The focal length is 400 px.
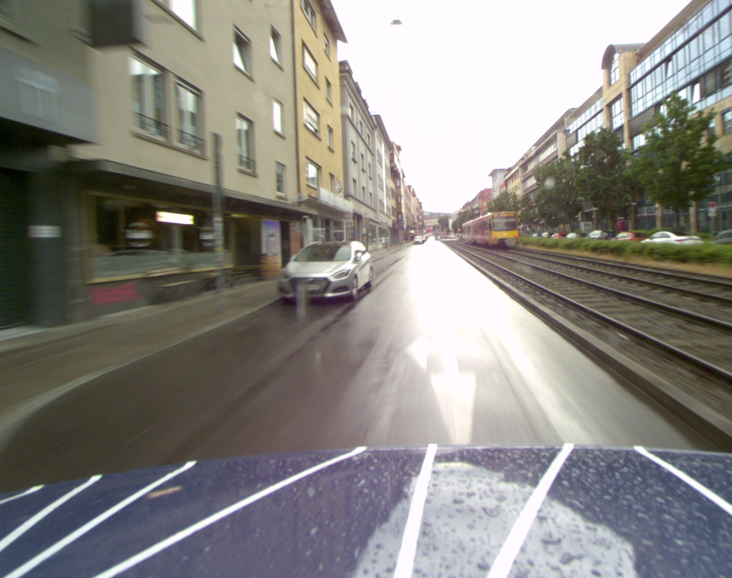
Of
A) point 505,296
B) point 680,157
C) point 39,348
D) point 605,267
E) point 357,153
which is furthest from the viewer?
point 357,153

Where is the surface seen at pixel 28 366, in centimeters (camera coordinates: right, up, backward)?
(-428, -95, -625)

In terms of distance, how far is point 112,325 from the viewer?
29.1 feet

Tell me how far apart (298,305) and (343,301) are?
1.36m

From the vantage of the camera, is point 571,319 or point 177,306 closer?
point 571,319

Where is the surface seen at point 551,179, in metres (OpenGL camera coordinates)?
(23.41, 13.62, -46.08)

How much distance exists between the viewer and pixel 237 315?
9.39 meters

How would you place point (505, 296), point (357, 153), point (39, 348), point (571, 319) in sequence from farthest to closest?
point (357, 153) > point (505, 296) > point (571, 319) > point (39, 348)

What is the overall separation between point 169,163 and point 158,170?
0.49 metres

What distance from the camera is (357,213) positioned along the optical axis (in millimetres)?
31635

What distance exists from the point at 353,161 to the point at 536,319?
26.8 metres

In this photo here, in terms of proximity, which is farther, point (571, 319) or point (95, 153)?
point (95, 153)

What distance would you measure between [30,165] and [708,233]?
3628 cm

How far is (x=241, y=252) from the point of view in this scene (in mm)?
15513

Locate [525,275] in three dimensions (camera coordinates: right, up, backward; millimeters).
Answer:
(6785, 548, -16100)

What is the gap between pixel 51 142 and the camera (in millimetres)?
7030

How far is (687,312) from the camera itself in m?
7.60

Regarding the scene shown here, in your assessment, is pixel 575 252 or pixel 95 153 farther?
pixel 575 252

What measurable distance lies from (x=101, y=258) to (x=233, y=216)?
4.59m

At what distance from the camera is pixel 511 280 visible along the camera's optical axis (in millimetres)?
14596

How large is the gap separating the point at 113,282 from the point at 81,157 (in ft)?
8.27

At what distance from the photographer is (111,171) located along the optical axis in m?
8.09

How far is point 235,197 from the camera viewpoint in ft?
39.7
